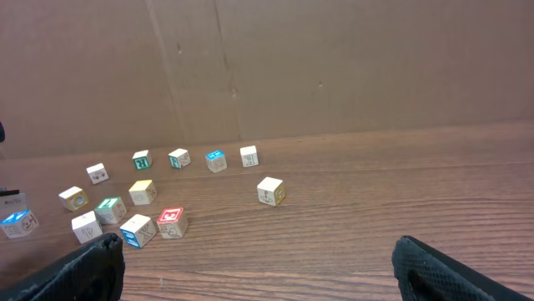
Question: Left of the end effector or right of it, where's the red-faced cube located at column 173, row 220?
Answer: left

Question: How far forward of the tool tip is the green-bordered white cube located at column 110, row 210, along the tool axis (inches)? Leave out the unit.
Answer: 10.5

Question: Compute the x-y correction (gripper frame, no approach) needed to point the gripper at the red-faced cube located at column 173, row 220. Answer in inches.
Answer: left by 4.9 and down by 6.6

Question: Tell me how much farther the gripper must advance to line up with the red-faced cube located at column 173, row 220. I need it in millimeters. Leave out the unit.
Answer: 220

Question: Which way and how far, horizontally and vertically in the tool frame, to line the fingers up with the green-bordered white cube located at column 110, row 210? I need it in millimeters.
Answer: left by 241 and down by 188

